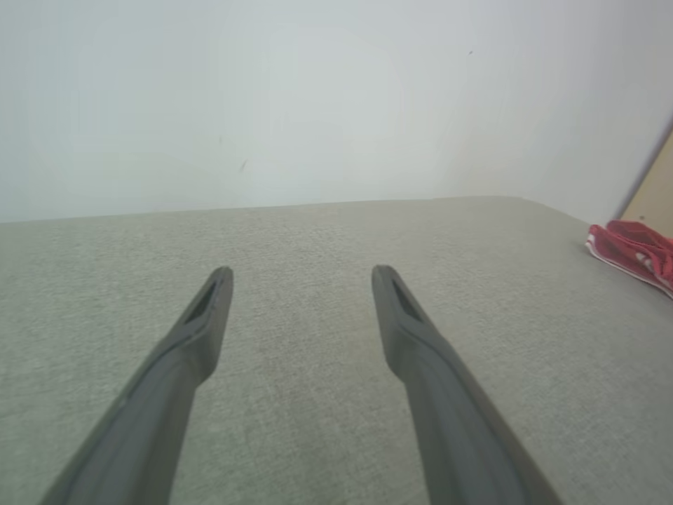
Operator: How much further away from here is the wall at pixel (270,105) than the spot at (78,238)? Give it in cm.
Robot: approximately 24.5 cm
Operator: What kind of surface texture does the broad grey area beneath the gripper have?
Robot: Fine, speckled, fabric-like texture
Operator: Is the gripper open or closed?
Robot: Open
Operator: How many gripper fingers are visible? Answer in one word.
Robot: Two
